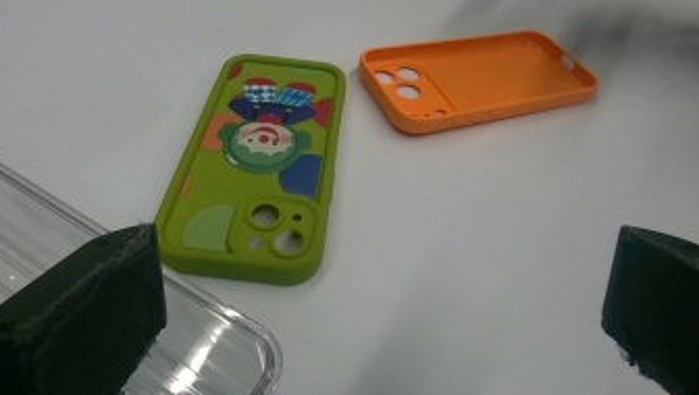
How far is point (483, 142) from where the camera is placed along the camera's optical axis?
270 mm

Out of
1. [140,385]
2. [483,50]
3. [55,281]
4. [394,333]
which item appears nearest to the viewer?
[55,281]

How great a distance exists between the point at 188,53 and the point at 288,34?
2.82 inches

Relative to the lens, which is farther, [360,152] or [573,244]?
[360,152]

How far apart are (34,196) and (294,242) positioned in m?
0.129

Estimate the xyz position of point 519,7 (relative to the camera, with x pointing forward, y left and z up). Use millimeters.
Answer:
(390, -144, 162)

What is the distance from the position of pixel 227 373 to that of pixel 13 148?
0.564 feet

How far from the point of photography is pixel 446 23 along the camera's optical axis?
359 mm

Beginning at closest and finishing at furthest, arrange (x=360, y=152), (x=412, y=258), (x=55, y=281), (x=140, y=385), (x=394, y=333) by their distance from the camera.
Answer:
(x=55, y=281)
(x=140, y=385)
(x=394, y=333)
(x=412, y=258)
(x=360, y=152)

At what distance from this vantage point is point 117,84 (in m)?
0.274

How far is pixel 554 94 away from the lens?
292mm

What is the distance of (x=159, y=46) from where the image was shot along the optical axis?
0.303 meters

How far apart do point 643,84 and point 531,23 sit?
97mm

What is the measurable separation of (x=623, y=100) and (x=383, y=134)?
0.579 ft

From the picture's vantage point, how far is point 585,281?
0.212 metres

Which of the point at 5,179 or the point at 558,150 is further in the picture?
the point at 558,150

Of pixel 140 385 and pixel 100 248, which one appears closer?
pixel 100 248

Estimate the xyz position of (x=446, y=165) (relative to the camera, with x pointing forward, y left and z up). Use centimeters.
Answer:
(25.4, -5.4, 1.8)

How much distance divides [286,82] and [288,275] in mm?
131

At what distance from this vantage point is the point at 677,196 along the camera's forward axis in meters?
0.256

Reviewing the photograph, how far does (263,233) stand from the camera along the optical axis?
198 millimetres

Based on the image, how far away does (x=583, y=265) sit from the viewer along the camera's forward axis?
0.219m

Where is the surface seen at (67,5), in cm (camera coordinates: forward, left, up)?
(32.8, 20.6, 14.0)
